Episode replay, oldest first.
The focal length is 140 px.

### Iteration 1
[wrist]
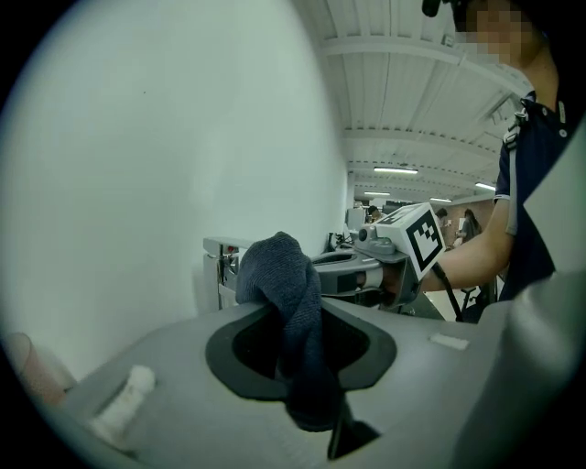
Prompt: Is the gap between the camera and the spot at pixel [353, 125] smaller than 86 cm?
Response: No.

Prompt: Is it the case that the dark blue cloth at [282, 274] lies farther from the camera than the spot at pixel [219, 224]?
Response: No.

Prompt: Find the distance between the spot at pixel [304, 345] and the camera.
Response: 8.3 cm.

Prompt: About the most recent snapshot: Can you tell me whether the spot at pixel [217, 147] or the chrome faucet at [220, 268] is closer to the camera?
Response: The chrome faucet at [220, 268].


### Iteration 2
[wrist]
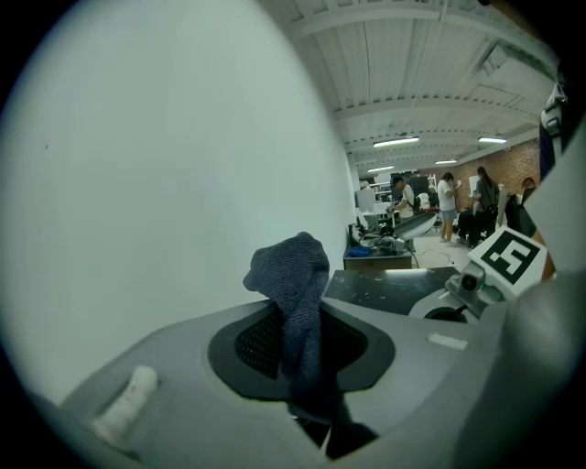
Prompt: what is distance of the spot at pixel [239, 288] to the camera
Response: 17.2 cm.


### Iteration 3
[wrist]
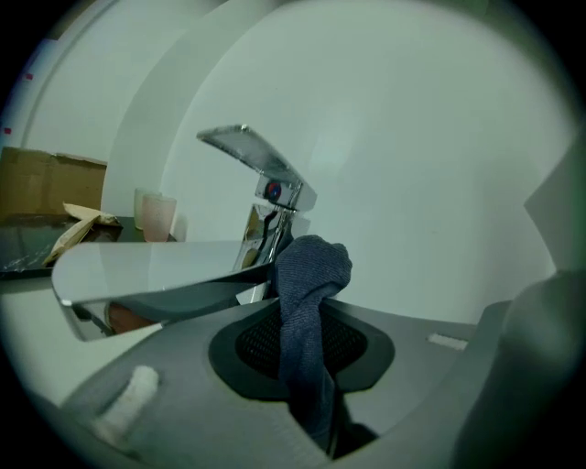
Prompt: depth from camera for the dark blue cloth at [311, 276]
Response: 8.9 cm.

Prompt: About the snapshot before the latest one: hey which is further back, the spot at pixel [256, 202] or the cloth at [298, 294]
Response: The spot at pixel [256, 202].

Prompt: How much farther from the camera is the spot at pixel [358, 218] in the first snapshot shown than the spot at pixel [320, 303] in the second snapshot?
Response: 386.6 cm.

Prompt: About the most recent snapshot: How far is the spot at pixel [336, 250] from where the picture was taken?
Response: 10.1 cm.

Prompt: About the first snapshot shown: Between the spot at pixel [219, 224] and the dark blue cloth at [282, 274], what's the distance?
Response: 21.9 cm.

